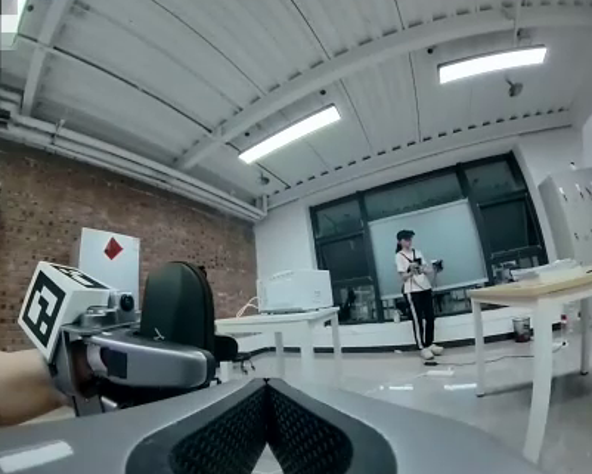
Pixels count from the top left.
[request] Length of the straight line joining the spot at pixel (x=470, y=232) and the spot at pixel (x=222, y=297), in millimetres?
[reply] 3664 mm.
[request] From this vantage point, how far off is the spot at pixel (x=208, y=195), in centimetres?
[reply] 312.1 cm.
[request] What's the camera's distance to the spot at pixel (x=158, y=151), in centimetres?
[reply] 249.8 cm.
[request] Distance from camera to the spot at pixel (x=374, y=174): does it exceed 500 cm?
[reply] No.
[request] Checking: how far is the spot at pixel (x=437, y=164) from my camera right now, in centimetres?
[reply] 309.9 cm.
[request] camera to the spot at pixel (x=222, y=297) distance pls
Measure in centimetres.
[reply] 317.4 cm.
